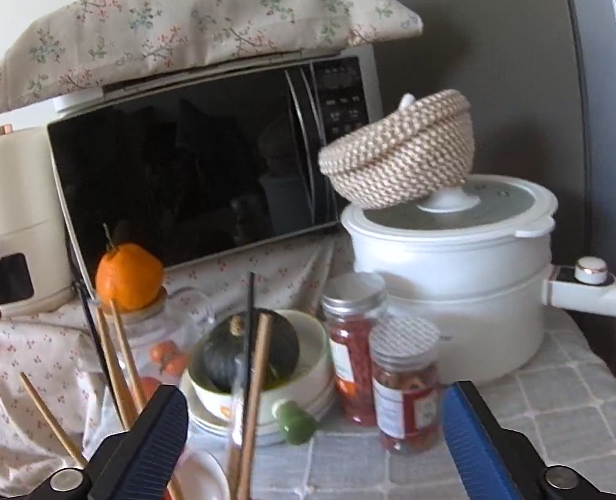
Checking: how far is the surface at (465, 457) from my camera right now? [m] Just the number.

0.090

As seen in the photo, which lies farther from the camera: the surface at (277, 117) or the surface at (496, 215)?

surface at (277, 117)

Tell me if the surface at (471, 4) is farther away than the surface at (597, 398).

Yes.

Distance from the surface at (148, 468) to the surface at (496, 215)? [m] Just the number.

0.397

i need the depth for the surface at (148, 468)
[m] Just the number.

0.083

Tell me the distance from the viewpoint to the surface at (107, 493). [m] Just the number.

0.067

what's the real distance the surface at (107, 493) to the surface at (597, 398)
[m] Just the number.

0.459

